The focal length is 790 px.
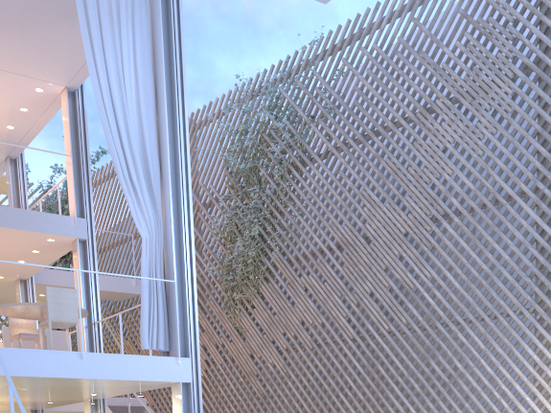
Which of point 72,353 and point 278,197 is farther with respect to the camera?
point 278,197

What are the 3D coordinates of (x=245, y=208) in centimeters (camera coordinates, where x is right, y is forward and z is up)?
(-28, 833, -3)

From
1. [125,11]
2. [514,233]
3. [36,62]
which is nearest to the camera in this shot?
[514,233]

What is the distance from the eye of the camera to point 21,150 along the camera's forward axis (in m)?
9.13

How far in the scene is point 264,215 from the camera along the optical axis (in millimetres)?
8093

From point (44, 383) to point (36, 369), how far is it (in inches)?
19.7

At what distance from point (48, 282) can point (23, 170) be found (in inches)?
42.3

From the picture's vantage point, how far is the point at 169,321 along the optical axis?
5768 mm

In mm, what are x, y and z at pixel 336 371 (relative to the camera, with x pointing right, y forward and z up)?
(508, 7046, -1308)

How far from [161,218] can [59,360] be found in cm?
126

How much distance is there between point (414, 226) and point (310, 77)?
191cm

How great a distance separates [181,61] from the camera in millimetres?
6196

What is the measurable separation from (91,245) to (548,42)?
394 centimetres

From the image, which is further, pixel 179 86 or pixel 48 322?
pixel 179 86

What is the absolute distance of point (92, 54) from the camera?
19.7 feet

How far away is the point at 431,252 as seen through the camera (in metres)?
6.36

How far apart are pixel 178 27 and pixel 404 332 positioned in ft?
8.40

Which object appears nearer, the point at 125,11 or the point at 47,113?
the point at 125,11

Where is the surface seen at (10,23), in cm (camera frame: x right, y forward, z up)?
(-182, 682, 111)

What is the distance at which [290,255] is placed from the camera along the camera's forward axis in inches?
303

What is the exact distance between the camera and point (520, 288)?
5.63 meters

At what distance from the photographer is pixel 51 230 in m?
7.33

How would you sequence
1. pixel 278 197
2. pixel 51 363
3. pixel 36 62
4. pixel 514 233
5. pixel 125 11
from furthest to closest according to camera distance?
pixel 278 197, pixel 36 62, pixel 125 11, pixel 514 233, pixel 51 363
